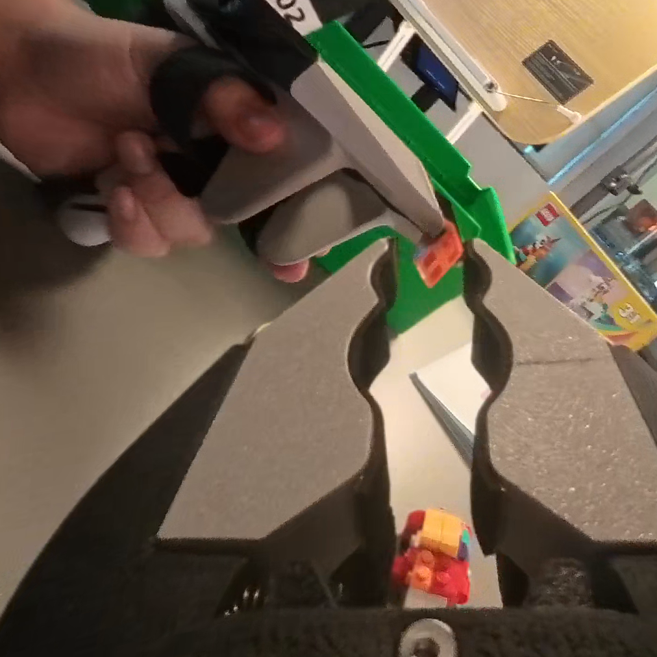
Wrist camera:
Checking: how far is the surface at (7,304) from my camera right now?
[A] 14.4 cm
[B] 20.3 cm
B
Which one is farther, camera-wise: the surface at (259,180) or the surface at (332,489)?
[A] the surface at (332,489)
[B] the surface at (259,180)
B
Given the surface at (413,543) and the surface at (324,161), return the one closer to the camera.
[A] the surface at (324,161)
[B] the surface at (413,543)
A
